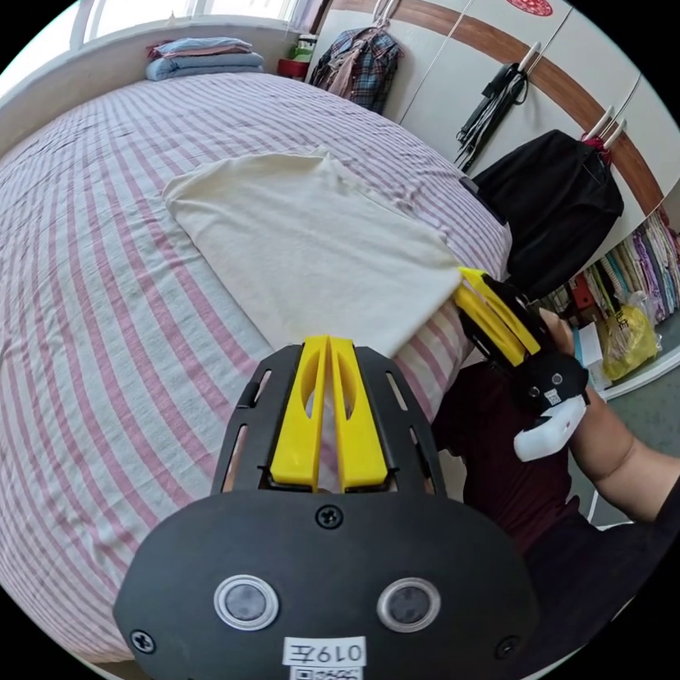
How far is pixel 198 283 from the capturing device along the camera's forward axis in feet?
0.835

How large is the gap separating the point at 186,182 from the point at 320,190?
234mm

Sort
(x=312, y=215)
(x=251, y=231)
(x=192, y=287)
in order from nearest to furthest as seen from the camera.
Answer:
(x=192, y=287) → (x=251, y=231) → (x=312, y=215)

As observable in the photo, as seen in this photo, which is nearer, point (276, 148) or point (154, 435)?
point (154, 435)

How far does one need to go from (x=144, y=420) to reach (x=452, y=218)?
0.756 m

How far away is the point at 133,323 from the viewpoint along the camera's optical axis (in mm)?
207

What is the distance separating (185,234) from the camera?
27.3cm

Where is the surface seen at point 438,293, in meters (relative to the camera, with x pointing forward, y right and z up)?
(0.334, 0.151, 0.070)

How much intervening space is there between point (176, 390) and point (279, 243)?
229 mm

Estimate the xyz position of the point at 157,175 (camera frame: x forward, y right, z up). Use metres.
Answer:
(0.297, -0.360, 0.333)

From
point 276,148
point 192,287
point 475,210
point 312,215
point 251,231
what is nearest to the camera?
point 192,287

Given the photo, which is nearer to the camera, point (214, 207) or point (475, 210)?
point (214, 207)

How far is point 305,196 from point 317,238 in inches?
4.00

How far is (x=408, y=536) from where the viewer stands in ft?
0.139

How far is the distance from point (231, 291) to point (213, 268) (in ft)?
0.151

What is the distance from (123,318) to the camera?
0.670ft

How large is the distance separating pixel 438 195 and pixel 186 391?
76.2cm

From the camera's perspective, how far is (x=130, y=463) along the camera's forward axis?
0.501 ft

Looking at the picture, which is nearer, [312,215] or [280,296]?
[280,296]

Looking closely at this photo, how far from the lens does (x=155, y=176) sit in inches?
11.63

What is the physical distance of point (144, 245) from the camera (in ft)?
0.788

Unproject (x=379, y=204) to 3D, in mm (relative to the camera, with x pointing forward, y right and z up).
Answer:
(386, 76, 250)

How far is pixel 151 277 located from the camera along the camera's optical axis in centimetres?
23.2
